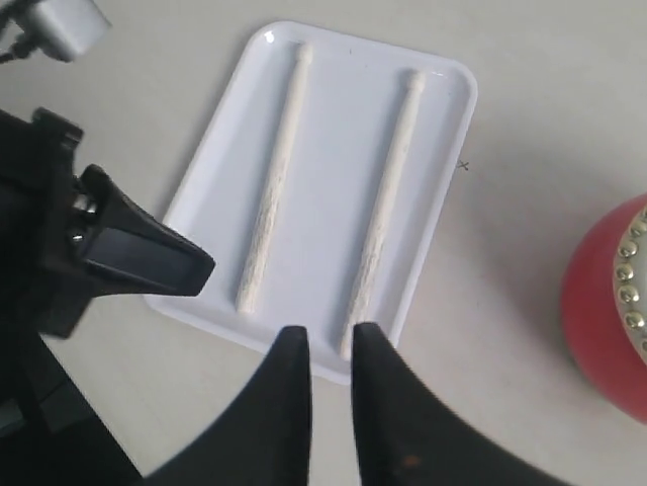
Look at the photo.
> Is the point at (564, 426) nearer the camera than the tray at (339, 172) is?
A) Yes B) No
A
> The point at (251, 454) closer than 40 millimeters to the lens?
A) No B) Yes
A
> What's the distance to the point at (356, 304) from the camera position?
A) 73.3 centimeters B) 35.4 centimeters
B
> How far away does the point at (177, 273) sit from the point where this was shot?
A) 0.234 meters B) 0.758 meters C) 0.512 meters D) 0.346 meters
A
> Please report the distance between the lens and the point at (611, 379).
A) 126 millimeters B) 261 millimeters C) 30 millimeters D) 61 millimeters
B
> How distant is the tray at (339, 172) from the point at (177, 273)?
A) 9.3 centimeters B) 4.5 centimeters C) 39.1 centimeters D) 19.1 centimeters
D
